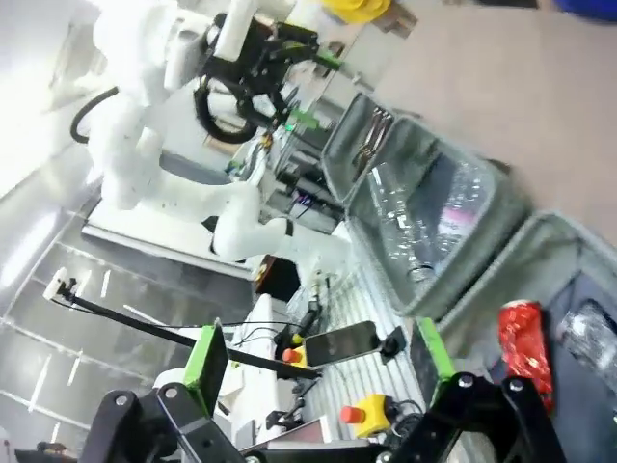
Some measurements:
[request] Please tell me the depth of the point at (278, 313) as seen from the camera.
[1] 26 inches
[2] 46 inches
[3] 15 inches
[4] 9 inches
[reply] [2]
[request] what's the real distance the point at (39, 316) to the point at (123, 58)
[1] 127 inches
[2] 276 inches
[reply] [1]
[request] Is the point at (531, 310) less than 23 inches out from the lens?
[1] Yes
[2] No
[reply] [1]
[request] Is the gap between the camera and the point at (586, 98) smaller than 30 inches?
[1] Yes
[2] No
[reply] [1]
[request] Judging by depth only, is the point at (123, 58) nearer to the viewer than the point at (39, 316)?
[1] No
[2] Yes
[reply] [2]
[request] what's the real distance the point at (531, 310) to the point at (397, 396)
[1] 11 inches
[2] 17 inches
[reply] [2]
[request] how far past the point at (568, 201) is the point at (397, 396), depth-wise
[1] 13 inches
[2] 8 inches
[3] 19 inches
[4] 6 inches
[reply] [1]
